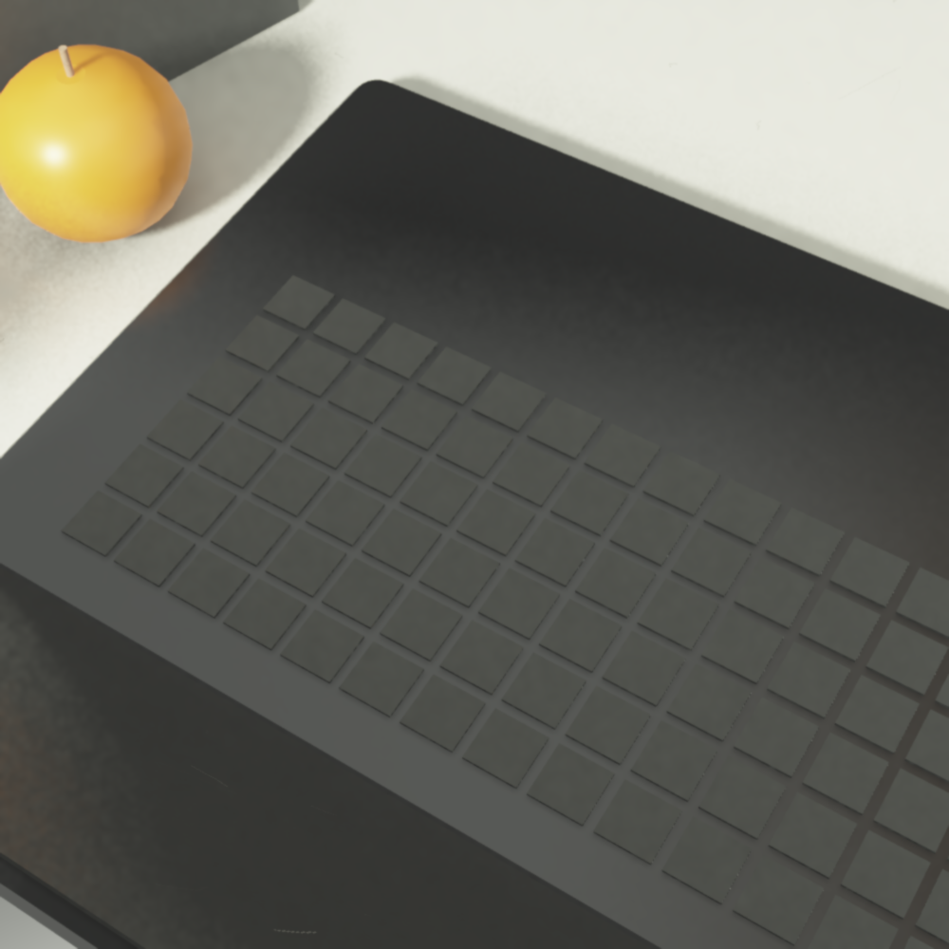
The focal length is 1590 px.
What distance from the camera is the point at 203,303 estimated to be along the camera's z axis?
49.5 cm

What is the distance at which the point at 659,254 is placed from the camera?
0.500 metres

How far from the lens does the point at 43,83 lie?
19.22 inches

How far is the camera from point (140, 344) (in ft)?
1.594

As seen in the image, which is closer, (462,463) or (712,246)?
(462,463)

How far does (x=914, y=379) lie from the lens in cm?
46.8

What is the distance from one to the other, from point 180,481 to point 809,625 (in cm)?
18.0

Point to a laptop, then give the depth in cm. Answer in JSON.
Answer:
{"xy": [482, 578], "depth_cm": 43.3}

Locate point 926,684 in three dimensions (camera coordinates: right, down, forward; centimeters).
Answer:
(11.6, 5.4, 41.0)

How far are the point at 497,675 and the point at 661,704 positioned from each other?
0.043 metres

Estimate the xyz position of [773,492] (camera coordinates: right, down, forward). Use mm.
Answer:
(84, 5, 447)

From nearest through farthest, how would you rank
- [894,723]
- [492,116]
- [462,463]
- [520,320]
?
[894,723]
[462,463]
[520,320]
[492,116]

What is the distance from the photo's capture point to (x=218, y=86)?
57.0 centimetres

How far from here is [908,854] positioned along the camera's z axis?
38.4cm

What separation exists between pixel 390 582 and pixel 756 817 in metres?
0.115

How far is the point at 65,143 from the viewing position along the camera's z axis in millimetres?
482

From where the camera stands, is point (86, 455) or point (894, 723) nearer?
point (894, 723)

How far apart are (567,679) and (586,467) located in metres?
0.069
